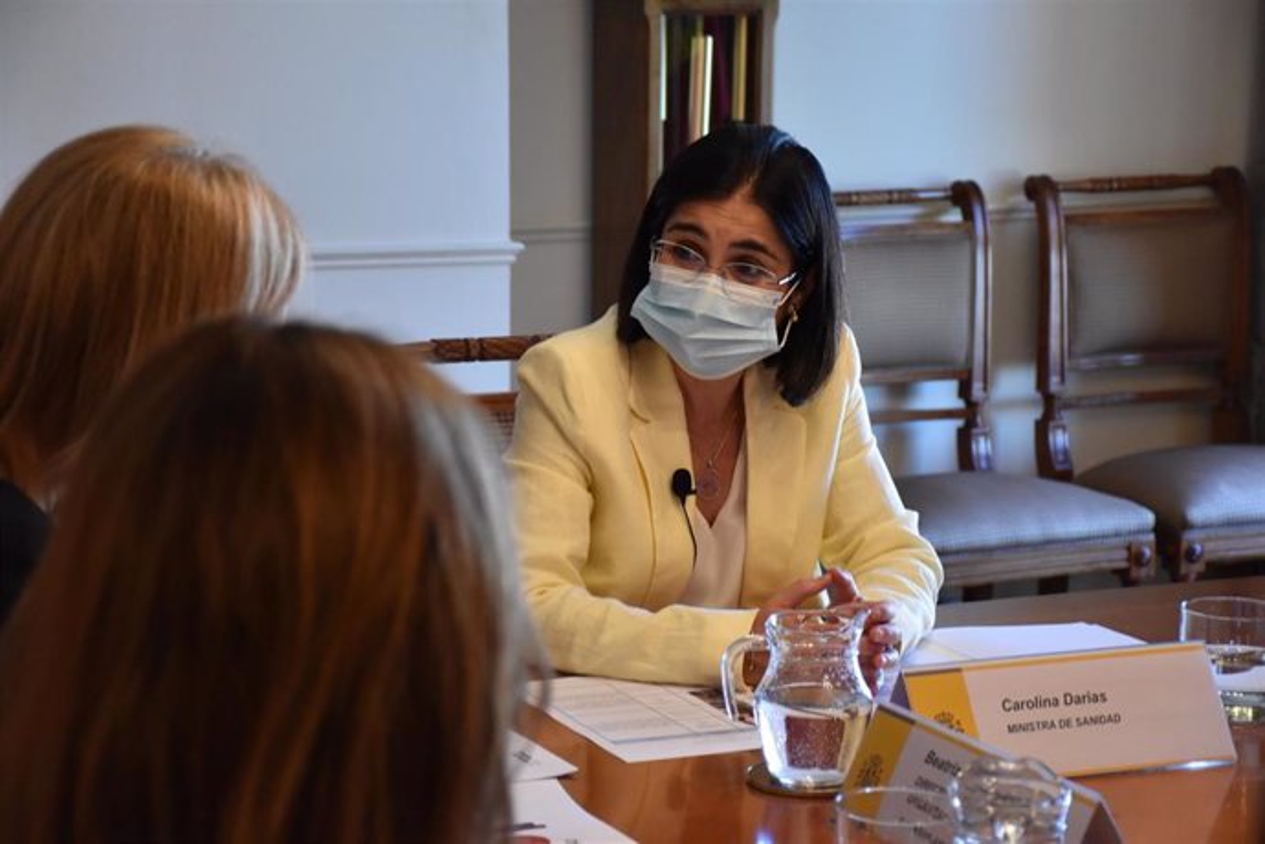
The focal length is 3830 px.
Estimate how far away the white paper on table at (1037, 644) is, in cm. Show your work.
Opposite edges: (906, 664), (1142, 640)
True size ≈ 18.7 cm
Size in pixels = √((1142 − 906)² + (664 − 640)²) = 237 px
Depth = focal length × true size ÷ size in pixels = 3830 × 18.7 ÷ 237 = 302.2 cm
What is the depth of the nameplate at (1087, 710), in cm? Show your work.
Opposite edges: (912, 710), (1216, 683)
True size ≈ 22.0 cm
Size in pixels = √((1216 − 912)² + (710 − 683)²) = 305 px
Depth = focal length × true size ÷ size in pixels = 3830 × 22.0 ÷ 305 = 276.3 cm
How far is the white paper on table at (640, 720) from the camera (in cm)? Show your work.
Opposite edges: (547, 712), (758, 737)
True size ≈ 15.9 cm
Size in pixels = √((758 − 547)² + (737 − 712)²) = 212 px
Depth = focal length × true size ÷ size in pixels = 3830 × 15.9 ÷ 212 = 287.2 cm
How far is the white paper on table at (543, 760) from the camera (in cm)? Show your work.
Opposite edges: (509, 768), (576, 769)
True size ≈ 4.8 cm
Size in pixels = √((576 − 509)² + (769 − 768)²) = 67 px
Depth = focal length × true size ÷ size in pixels = 3830 × 4.8 ÷ 67 = 274.4 cm
